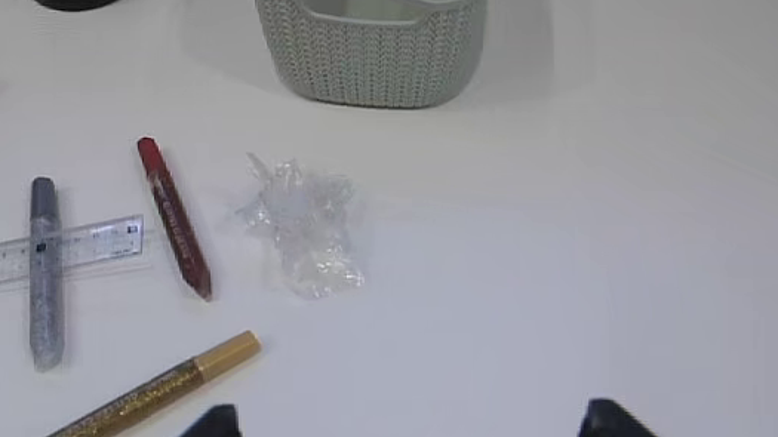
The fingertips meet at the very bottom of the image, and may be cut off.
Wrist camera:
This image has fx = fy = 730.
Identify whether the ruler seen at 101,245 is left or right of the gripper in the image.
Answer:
From what I can see, left.
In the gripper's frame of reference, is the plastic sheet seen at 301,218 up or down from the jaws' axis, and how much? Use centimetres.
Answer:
It's 8.1 centimetres down in the gripper's frame.
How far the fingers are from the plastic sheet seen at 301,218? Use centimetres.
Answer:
33.2 centimetres.
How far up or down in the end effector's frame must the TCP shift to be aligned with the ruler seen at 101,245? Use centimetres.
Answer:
The up/down offset of the ruler seen at 101,245 from the tool axis, in the tool frame, is 7.9 centimetres down.
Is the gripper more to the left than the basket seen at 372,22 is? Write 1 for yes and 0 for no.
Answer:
0
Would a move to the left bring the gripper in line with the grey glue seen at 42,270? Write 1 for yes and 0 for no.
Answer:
1
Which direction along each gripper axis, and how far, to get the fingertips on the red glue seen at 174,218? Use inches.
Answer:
The fingertips will meet the red glue seen at 174,218 after a gripper-frame move of 5.1 inches to the left, 2.9 inches down and 11.7 inches forward.
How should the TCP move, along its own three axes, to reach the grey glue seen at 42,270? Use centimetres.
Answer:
Shift 19.1 centimetres to the left, 8.9 centimetres down and 26.2 centimetres forward.
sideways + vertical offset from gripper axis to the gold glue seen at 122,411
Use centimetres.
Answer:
The in-plane displacement from the gripper axis to the gold glue seen at 122,411 amounts to 13.3 centimetres to the left and 13.2 centimetres down.
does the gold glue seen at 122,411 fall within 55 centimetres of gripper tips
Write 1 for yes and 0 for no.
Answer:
1
